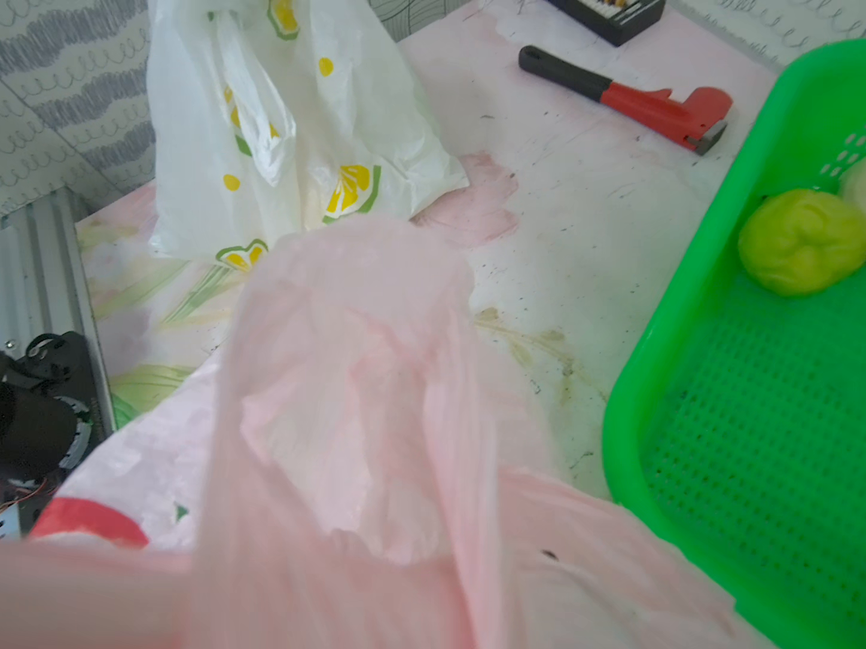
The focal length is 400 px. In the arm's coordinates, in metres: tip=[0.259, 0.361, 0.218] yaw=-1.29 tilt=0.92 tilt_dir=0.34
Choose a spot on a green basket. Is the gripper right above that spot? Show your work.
Green basket: at (808, 426)
Going straight down, the gripper lands at: (460, 569)
Error right in the image ≈ 0.242 m
Error up in the image ≈ 0.083 m
Image right, in the arm's axes = (cos(yaw), sin(yaw)) = (cos(-1.29), sin(-1.29)) = (0.277, -0.961)
Image up, in the arm's axes = (-sin(yaw), cos(yaw)) = (0.961, 0.277)
Move = error right * image right + error up * image up = 0.242 * (0.277, -0.961) + 0.083 * (0.961, 0.277) = (0.147, -0.210) m
New position = tip + move = (0.259, 0.361) + (0.147, -0.210) = (0.406, 0.151) m
Distance to move = sqrt(0.147^2 + (-0.210)^2) = 0.256 m
Lined up (within 0.02 m)? 0.256 >= 0.02, so no
